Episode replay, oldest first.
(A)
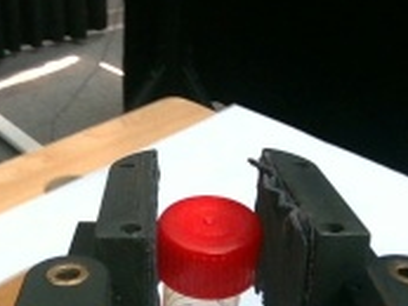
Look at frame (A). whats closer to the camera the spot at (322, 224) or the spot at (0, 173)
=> the spot at (322, 224)
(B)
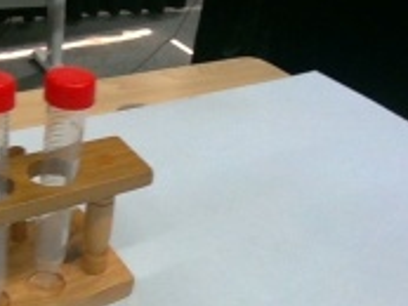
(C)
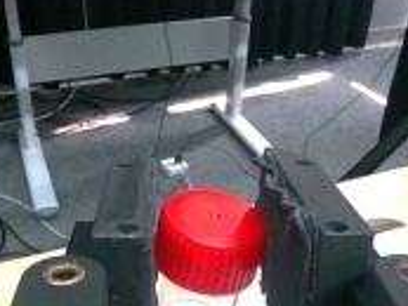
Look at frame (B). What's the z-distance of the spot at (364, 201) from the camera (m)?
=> 0.419 meters
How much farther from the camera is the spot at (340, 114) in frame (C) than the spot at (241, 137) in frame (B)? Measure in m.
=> 1.593 meters
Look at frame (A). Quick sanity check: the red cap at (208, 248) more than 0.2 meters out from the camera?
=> no
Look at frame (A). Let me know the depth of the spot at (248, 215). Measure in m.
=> 0.093 meters
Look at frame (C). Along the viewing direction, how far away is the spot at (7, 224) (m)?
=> 1.369 meters
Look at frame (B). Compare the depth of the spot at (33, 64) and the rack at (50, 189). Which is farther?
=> the spot at (33, 64)
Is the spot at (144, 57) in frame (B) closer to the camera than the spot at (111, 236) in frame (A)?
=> no
